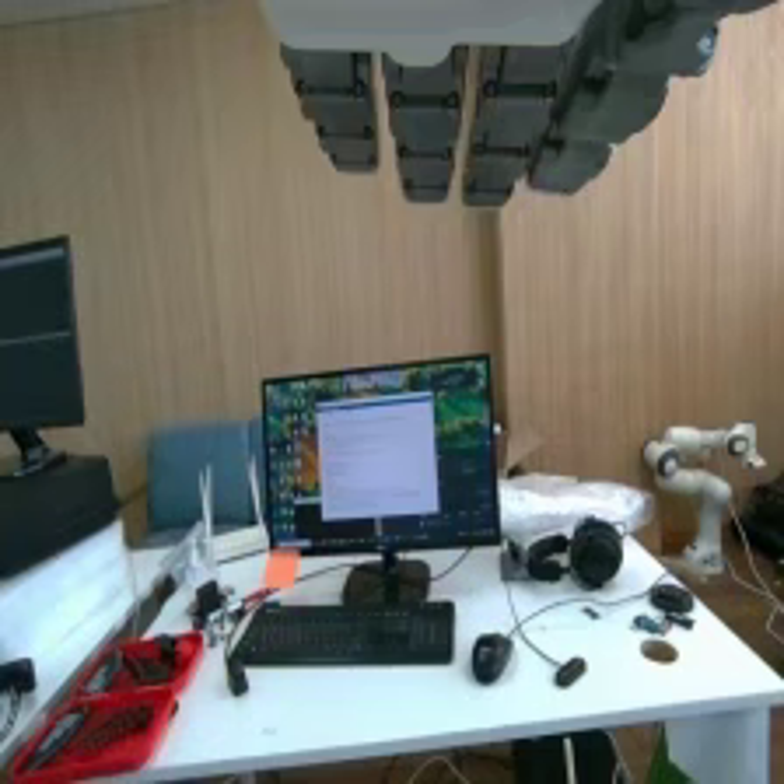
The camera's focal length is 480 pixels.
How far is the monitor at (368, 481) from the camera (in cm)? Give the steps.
Physical span ≈ 53.0 cm
Edge pixels: (266, 488), (493, 474)
Apparent span = √((493 − 266)² + (488 − 474)²) = 227 px
Distance = focal length × physical span / apparent span = 480 × 53.0 / 227 = 112.1 cm
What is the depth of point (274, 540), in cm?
113.7
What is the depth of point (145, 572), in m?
1.399
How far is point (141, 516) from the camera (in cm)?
269.3
